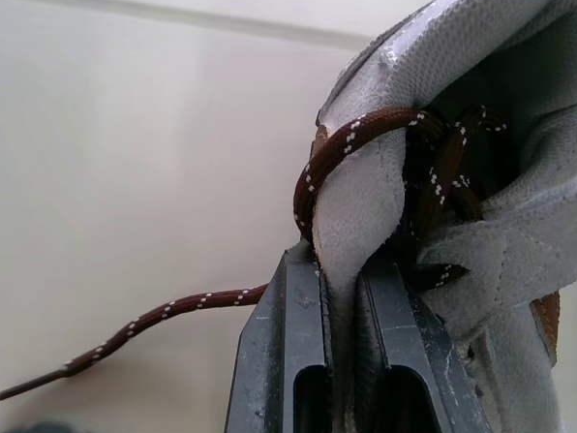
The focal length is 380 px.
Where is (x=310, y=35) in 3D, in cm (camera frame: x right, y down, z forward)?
(0.8, -6.7, 14.2)

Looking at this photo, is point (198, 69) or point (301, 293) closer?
point (301, 293)

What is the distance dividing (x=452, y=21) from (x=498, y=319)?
0.199 feet

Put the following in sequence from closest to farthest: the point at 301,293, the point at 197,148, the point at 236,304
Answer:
the point at 301,293 < the point at 236,304 < the point at 197,148

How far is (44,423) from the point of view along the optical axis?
105mm

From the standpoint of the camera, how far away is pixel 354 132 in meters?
0.070

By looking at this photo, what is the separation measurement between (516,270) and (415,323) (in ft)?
0.092

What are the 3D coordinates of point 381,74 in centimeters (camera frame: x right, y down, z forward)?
(1.7, -2.6, 7.1)

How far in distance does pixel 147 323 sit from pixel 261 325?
53mm

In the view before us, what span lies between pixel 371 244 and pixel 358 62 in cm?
3.8

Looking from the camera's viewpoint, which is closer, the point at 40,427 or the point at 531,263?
the point at 531,263

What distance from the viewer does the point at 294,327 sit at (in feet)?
0.202

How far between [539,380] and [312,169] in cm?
6.5

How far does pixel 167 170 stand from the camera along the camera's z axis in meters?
0.125

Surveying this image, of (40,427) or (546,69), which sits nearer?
(546,69)

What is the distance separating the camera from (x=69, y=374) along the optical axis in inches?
4.18

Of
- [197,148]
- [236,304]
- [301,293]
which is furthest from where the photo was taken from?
[197,148]

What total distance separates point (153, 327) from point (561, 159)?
0.107m

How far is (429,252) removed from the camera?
0.264ft

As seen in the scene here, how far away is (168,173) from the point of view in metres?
0.125

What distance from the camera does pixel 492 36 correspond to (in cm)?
6.7

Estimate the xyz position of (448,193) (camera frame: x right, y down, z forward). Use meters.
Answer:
(0.034, -0.005, 0.080)

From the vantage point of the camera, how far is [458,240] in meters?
0.078
